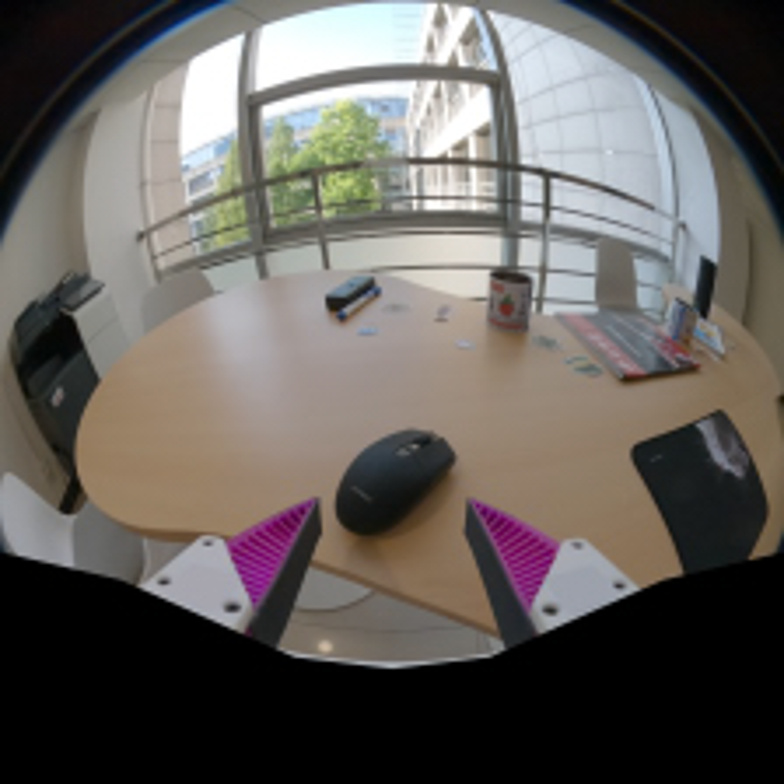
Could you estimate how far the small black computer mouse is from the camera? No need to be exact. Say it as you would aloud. twenty-one centimetres
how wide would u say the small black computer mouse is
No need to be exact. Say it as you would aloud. six centimetres
